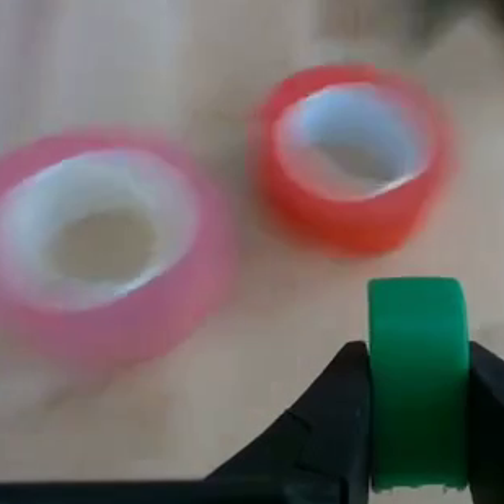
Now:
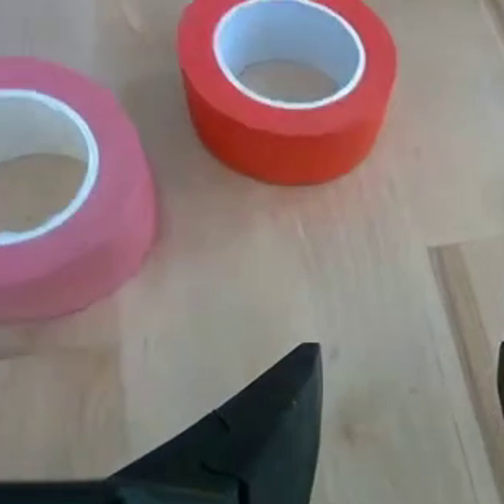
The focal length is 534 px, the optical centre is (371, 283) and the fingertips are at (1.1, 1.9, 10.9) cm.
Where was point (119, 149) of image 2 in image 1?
[196, 217]
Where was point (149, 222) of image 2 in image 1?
[215, 281]
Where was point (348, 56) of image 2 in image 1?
[408, 148]
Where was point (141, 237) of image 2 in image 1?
[208, 295]
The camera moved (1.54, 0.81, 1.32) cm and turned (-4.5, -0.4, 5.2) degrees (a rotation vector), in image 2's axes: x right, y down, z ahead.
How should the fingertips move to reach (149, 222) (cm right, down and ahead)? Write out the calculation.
In image 1: (215, 281)
Lens distortion: small
Corrected for the turn = (215, 281) rotated by (4.5, 0.4, -5.2) degrees = (217, 253)
Parallax in x = 217 - 149 = 68 px
Pixels from centre = 217 - 371 = -154 px
Depth = (focal length * move right - pixels from centre * move ahead) / parallax = (534 * 1.54 - (-154) * 1.32) / 68 = (822.36 - (-203.28)) / 68 = 1025.64 / 68 = 15.1 cm
Right of the camera = (x - centre x) * depth / focal length = (149 - 371) * 15.1 / 534 = -6.3 cm
Down from the camera = (y - centre y) * depth / focal length = (222 - 283) * 15.1 / 534 = -1.7 cm
From the fingertips = (right, down, depth) - fingertips = (-6.3, -1.7, 15.1) - (1.1, 1.9, 10.9) = (-7.4, -3.6, 4.2) cm
Between the fingers? no
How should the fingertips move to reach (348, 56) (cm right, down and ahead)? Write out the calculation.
In image 1: (408, 148)
Lens distortion: small
Corrected for the turn = (408, 148) rotated by (4.5, 0.4, -5.2) degrees = (398, 99)
Parallax in x = 398 - 348 = 50 px
Pixels from centre = 398 - 371 = 27 px
Depth = (focal length * move right - pixels from centre * move ahead) / parallax = (534 * 1.54 - 27 * 1.32) / 50 = (822.36 - 35.64) / 50 = 786.72 / 50 = 15.7 cm
Right of the camera = (x - centre x) * depth / focal length = (348 - 371) * 15.7 / 534 = -0.7 cm
Down from the camera = (y - centre y) * depth / focal length = (56 - 283) * 15.7 / 534 = -6.7 cm
From the fingertips = (right, down, depth) - fingertips = (-0.7, -6.7, 15.7) - (1.1, 1.9, 10.9) = (-1.8, -8.6, 4.8) cm
Between the fingers? no
